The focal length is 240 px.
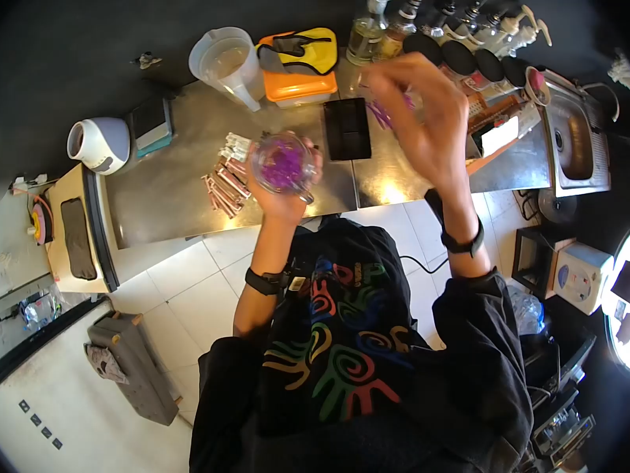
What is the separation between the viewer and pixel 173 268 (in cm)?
144.4

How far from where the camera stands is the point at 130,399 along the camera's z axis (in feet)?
4.341

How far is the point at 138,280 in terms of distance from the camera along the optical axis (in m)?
1.495

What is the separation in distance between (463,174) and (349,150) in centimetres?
42.2

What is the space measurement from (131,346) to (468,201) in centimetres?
206.6

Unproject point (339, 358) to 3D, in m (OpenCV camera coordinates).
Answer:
(0.028, 0.134, 0.241)

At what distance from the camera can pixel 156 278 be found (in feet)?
4.853

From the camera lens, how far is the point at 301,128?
1.882 feet

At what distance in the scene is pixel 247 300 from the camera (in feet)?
1.195

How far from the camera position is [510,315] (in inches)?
10.01

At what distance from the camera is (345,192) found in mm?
610

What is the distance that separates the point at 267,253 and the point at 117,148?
66.3 cm

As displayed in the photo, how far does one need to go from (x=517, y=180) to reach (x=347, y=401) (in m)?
0.845

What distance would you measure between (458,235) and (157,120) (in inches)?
29.51

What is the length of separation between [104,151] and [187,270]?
44.90 inches

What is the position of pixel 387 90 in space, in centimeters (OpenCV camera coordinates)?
(5.5, -10.7, 14.9)

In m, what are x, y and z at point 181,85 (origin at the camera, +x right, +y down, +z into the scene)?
(-0.383, -0.441, 0.521)

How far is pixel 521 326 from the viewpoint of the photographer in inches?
44.78
